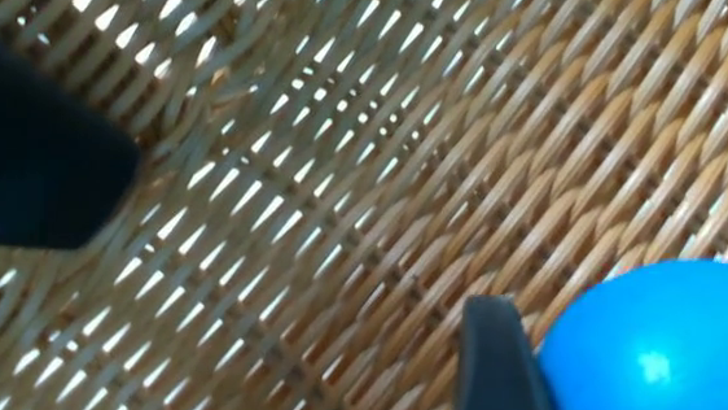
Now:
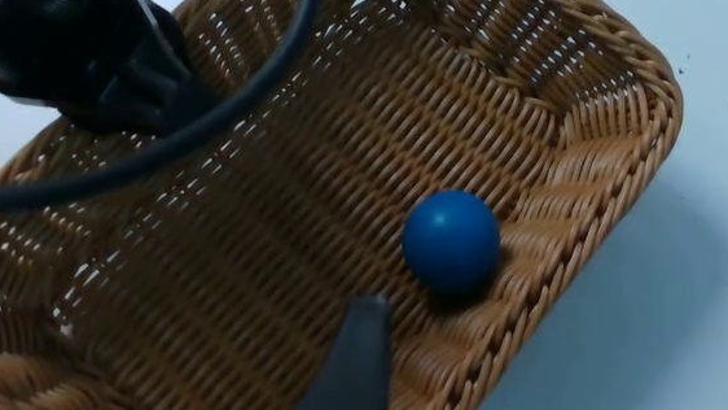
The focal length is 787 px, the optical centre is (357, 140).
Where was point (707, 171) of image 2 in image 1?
out of view
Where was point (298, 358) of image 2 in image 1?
out of view
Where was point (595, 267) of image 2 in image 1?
out of view
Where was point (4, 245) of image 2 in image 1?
out of view
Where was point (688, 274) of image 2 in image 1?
out of view
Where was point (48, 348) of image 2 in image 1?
out of view
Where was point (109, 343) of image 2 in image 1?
out of view
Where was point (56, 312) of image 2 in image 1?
out of view
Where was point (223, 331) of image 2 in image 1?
out of view
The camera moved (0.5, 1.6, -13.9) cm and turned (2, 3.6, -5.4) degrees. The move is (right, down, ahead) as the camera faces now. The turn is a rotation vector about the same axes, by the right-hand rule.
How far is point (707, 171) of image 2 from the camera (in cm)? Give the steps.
Match in image 1: out of view, so can't triangulate
Depth ≈ 39.8 cm
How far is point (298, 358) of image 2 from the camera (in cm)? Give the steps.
Match in image 1: out of view, so can't triangulate
Depth ≈ 35.3 cm
